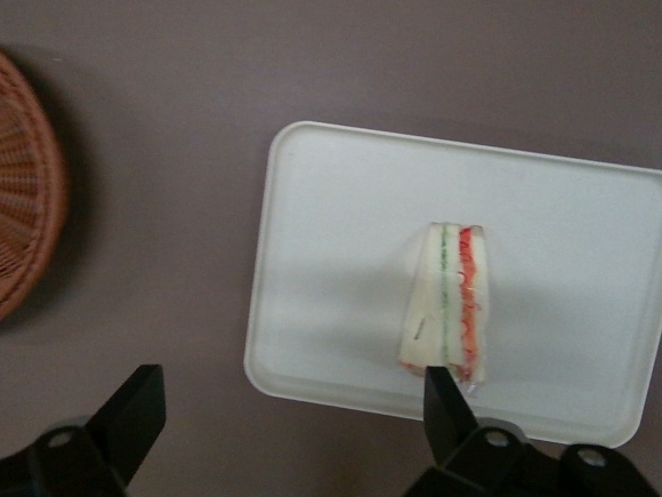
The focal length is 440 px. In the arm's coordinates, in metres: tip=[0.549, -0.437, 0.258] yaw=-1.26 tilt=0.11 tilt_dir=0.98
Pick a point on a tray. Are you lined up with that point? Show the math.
Tray: pixel (328, 234)
Spot straight below the gripper: (335, 261)
Gap right in the picture ≈ -0.007 m
Gap up in the picture ≈ 0.025 m
Picture right, in the arm's axes = (cos(yaw), sin(yaw)) = (cos(-1.26), sin(-1.26)) = (0.306, -0.952)
Picture up, in the arm's axes = (-sin(yaw), cos(yaw)) = (0.952, 0.306)
Move = gap right * picture right + gap up * picture up = -0.007 * (0.306, -0.952) + 0.025 * (0.952, 0.306) = (0.022, 0.014) m
New position = tip + move = (0.549, -0.437) + (0.022, 0.014) = (0.571, -0.423) m
Distance to move = sqrt(0.022^2 + 0.014^2) = 0.026 m
Lined up (within 0.02 m)? 0.026 >= 0.02, so no
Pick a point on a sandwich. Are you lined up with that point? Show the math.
Sandwich: pixel (446, 309)
Spot straight below the gripper: (335, 261)
Gap right in the picture ≈ 0.106 m
Gap up in the picture ≈ -0.046 m
Picture right, in the arm's axes = (cos(yaw), sin(yaw)) = (cos(-1.26), sin(-1.26)) = (0.306, -0.952)
Picture up, in the arm's axes = (-sin(yaw), cos(yaw)) = (0.952, 0.306)
Move = gap right * picture right + gap up * picture up = 0.106 * (0.306, -0.952) + (-0.046) * (0.952, 0.306) = (-0.011, -0.115) m
New position = tip + move = (0.549, -0.437) + (-0.011, -0.115) = (0.538, -0.552) m
Distance to move = sqrt((-0.011)^2 + (-0.115)^2) = 0.116 m
Lined up (within 0.02 m)? 0.116 >= 0.02, so no
